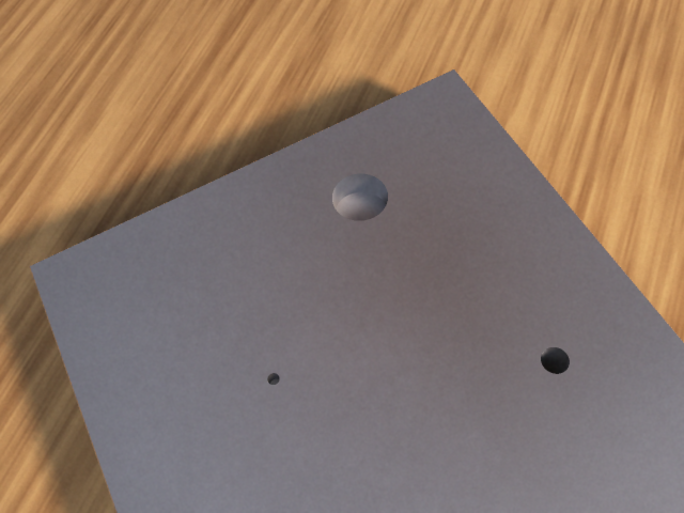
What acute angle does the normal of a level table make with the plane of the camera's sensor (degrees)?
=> 62°
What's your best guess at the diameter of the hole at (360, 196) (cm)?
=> 2.3 centimeters
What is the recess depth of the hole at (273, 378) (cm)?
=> 0.7 centimeters
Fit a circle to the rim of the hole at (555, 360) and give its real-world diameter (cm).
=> 1.0 centimeters
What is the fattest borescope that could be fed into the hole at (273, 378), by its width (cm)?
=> 0.4 centimeters
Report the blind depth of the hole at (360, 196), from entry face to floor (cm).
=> 1.4 centimeters
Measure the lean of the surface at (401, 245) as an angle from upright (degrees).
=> 90°
